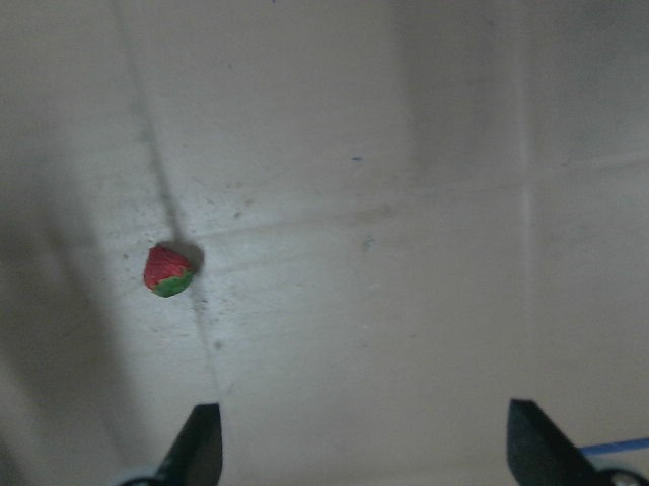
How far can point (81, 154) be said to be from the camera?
0.30 metres

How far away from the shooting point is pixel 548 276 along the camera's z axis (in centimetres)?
32.3

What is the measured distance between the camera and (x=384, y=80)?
0.28 m

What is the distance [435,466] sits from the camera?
37.2cm

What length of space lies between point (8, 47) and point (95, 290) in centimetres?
16.0

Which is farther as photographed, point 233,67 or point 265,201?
point 265,201

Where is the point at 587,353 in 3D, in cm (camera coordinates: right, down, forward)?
(19.0, 8.1, 34.2)

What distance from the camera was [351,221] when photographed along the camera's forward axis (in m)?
0.31

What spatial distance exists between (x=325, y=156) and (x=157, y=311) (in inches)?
6.30

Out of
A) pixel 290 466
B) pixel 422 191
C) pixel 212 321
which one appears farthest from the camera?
pixel 290 466

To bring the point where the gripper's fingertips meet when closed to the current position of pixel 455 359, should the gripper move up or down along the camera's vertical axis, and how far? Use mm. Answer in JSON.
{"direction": "down", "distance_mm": 28}

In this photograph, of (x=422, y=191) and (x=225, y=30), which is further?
(x=422, y=191)

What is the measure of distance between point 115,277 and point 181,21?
0.565 feet

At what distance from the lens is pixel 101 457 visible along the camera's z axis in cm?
36.9

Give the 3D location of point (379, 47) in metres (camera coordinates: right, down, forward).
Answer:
(0.031, -0.116, 0.280)

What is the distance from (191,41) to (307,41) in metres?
0.07

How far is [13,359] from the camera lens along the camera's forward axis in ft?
1.13

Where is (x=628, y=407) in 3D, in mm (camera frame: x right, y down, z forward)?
(229, 125, 356)

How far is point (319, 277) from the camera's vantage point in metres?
0.32

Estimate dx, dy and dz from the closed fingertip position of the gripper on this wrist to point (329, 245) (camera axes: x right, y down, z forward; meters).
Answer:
(-0.010, -0.056, 0.156)

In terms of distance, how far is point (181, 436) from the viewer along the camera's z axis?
123 mm

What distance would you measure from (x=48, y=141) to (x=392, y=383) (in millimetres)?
285

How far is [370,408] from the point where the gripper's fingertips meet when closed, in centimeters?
20.8

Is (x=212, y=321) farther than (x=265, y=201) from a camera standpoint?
Yes

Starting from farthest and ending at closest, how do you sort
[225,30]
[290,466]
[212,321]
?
1. [290,466]
2. [212,321]
3. [225,30]

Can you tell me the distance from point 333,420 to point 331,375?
1.57 inches

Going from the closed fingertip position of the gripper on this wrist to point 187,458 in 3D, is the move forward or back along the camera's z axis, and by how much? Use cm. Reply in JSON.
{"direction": "back", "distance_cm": 4.6}
